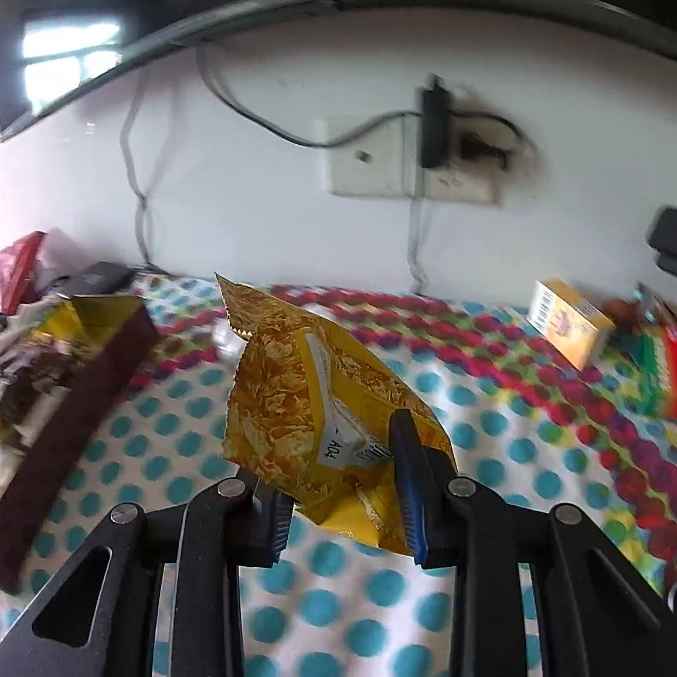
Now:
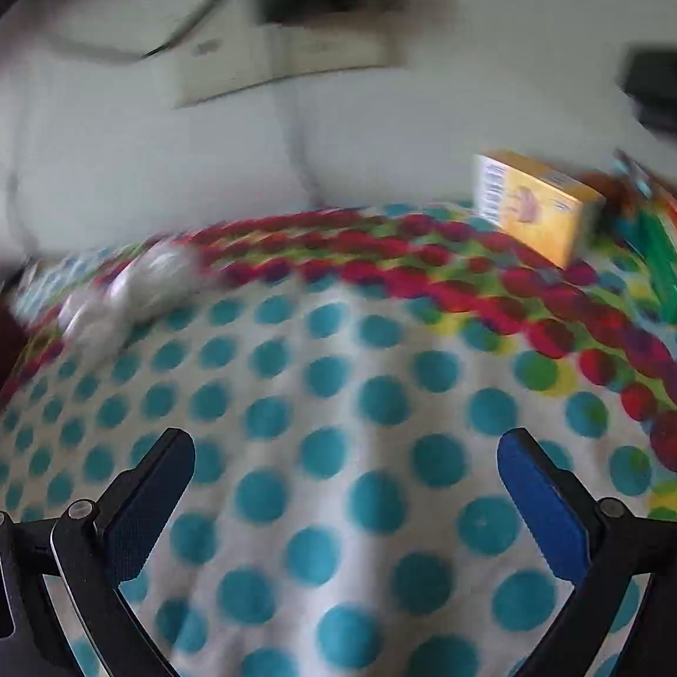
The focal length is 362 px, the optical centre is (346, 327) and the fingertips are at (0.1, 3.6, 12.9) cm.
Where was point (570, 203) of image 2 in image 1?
[590, 329]
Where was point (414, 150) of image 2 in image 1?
[494, 267]
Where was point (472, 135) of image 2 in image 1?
[537, 263]
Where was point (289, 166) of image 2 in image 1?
[406, 261]
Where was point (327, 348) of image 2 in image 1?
[428, 402]
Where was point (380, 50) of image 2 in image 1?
[486, 192]
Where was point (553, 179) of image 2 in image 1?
[582, 309]
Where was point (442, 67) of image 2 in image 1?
[528, 211]
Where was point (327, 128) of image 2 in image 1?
[438, 240]
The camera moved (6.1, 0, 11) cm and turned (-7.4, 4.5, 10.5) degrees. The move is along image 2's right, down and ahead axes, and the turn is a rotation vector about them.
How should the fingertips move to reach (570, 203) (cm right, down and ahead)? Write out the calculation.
Match in image 1: (590, 329)
Lens distortion: too large to triangulate
Estimated depth ≈ 17.3 cm
Right of the camera ≈ 13.0 cm
Down from the camera ≈ -7.2 cm
Offset = (right, down, depth) - fingertips = (13.0, -7.2, 17.3) - (0.1, 3.6, 12.9) = (12.9, -10.8, 4.4) cm
If I closed now, would that point be between the fingertips? no
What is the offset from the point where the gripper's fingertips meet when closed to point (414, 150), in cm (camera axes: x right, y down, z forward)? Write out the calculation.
Match in image 1: (494, 267)
Lens distortion: too large to triangulate
Estimated depth ≈ 25.8 cm
Right of the camera ≈ 5.3 cm
Down from the camera ≈ -13.9 cm
Offset = (right, down, depth) - fingertips = (5.3, -13.9, 25.8) - (0.1, 3.6, 12.9) = (5.2, -17.5, 12.9) cm
If I closed now, would that point be between the fingertips? no
